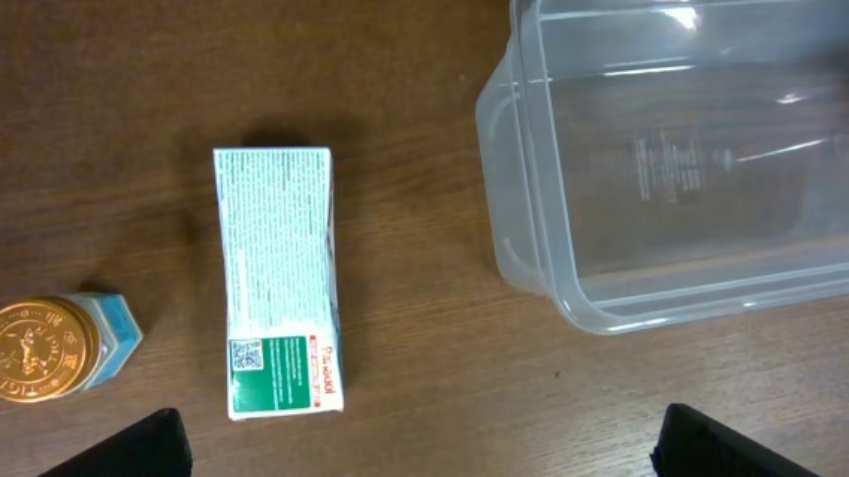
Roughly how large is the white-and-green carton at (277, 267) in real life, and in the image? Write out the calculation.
Physical span ≈ 11.7 cm
Edges: (272, 150), (285, 414)
Apparent span = √((285 - 272)² + (414 - 150)²) = 264 px
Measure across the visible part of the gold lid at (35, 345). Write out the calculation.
Physical span ≈ 3.7 cm
Edges: (27, 301), (46, 397)
Apparent span = √((46 - 27)² + (397 - 301)²) = 98 px
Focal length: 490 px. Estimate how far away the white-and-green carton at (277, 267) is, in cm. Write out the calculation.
Depth = focal length · physical span / apparent span = 490 · 11.7 / 264 = 21.7 cm
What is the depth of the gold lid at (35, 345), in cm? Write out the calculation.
Depth = focal length · physical span / apparent span = 490 · 3.7 / 98 = 18.5 cm
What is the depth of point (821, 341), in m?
0.297
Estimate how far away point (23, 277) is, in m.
0.224
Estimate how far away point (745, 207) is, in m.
0.288
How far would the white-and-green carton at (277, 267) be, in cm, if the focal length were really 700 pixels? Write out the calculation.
Depth = focal length · physical span / apparent span = 700 · 11.7 / 264 = 31.0 cm
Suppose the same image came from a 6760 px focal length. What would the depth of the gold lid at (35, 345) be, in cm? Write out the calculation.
Depth = focal length · physical span / apparent span = 6760 · 3.7 / 98 = 255.2 cm
